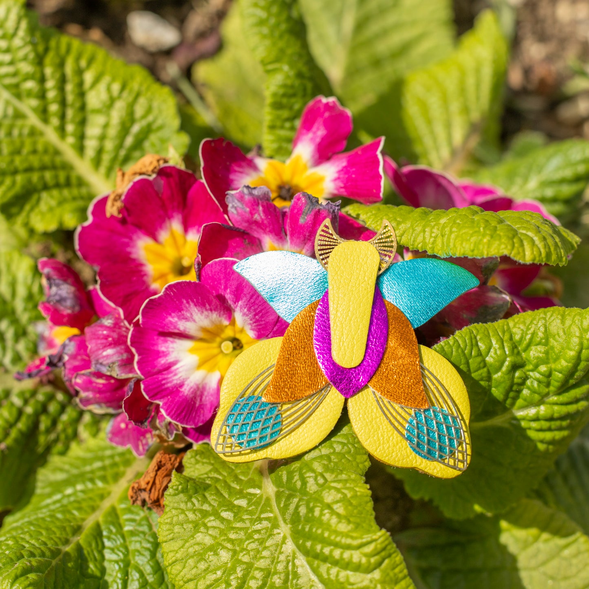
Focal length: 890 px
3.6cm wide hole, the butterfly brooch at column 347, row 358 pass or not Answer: Nope.
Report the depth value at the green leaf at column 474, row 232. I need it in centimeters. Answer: ~21.4cm.
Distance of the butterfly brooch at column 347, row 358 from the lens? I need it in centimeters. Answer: ~21.7cm.
